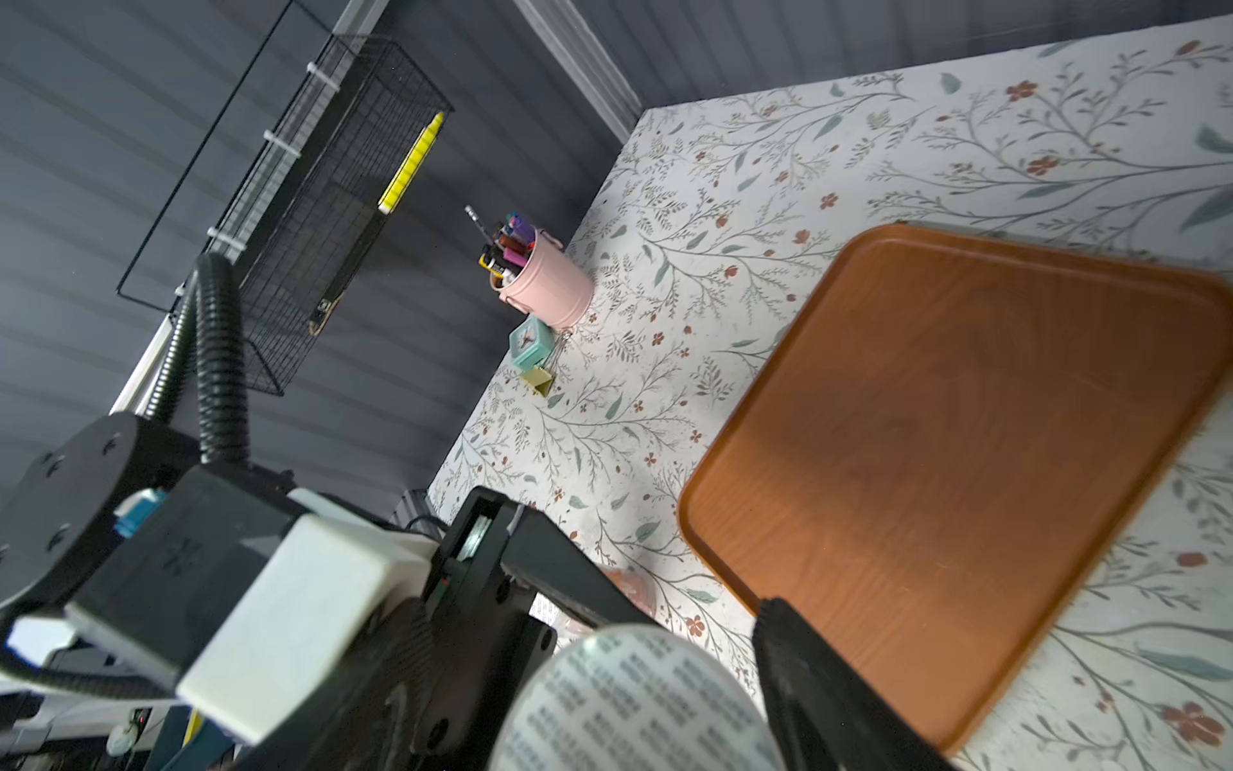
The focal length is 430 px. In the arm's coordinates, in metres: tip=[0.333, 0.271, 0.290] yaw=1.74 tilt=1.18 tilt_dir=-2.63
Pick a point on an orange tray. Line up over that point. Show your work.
Orange tray: at (978, 399)
Spot straight below the gripper: (600, 625)
Offset right in the picture ≈ 0.108 m
Offset up in the picture ≈ 0.138 m
Picture right, in the arm's axes = (cos(yaw), sin(yaw)) = (cos(1.74), sin(1.74)) = (-0.168, 0.986)
Picture up, in the arm's axes = (-sin(yaw), cos(yaw)) = (-0.986, -0.168)
Move = offset right × picture right + offset up × picture up = 0.108 × (-0.168, 0.986) + 0.138 × (-0.986, -0.168) = (-0.154, 0.083) m
Target = tip + move = (0.333, 0.271) + (-0.154, 0.083) = (0.179, 0.354) m
Length of the move = √((-0.154)² + 0.083²) = 0.175 m
Already lined up (within 0.02 m)? 0.175 ≥ 0.02, so no
